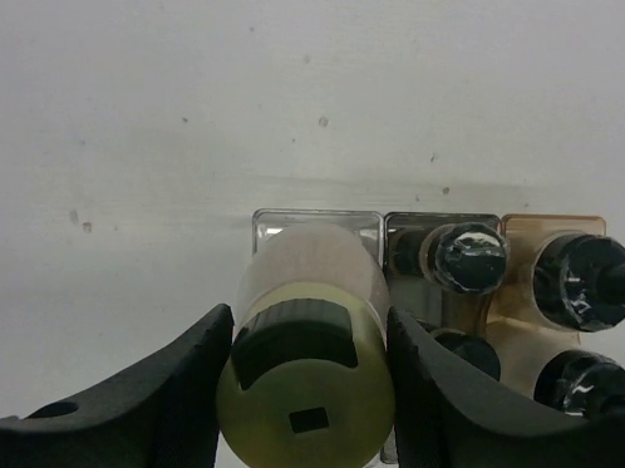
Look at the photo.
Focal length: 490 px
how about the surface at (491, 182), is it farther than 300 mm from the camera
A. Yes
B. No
A.
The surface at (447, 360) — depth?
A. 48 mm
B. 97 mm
B.
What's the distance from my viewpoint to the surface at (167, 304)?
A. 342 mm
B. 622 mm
A.
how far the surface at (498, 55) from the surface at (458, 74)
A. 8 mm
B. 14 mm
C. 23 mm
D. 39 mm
D.
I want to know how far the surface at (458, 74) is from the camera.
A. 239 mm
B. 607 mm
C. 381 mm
C.
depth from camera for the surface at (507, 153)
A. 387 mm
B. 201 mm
A.
